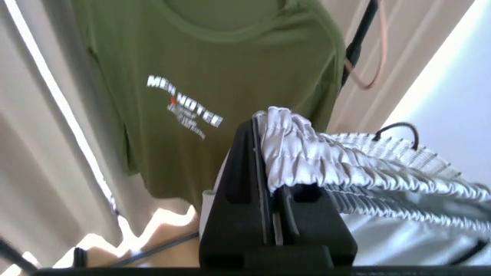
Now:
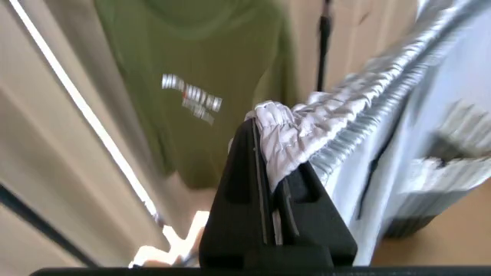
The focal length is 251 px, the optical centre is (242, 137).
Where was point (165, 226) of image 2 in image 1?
[120, 217]
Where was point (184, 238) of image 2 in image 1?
[138, 234]
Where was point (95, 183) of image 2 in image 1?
[48, 161]
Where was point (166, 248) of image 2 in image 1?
[116, 242]
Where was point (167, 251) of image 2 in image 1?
[117, 244]
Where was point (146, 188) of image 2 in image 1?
[107, 178]
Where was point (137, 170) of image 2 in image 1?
[101, 159]
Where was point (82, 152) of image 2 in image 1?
[37, 127]
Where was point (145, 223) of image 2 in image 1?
[97, 210]
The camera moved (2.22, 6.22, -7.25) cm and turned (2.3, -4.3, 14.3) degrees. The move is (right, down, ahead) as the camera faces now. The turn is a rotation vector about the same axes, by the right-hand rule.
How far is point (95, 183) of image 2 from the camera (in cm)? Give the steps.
Same point in image 1: (48, 161)
Lens distortion: small
With the camera's turn undone = (48, 161) rotated by (-2.3, 4.3, -14.3) degrees = (87, 213)
Shift in y = 213 - 183 = 30 px
Pixels from centre = 213 - 137 = 76 px
Depth = (focal length * move down - pixels from centre * move ahead) / shift = (251 * 6.22 - 76 * (-7.25)) / 30 = (1561.22 - (-551)) / 30 = 2112.22 / 30 = 70.4 cm
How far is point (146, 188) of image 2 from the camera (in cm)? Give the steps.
Same point in image 1: (107, 178)
Lens distortion: small
With the camera's turn undone = (107, 178) rotated by (-2.3, 4.3, -14.3) degrees = (144, 216)
Shift in y = 216 - 188 = 28 px
Pixels from centre = 216 - 137 = 79 px
Depth = (focal length * move down - pixels from centre * move ahead) / shift = (251 * 6.22 - 79 * (-7.25)) / 28 = (1561.22 - (-572.75)) / 28 = 2133.97 / 28 = 76.2 cm
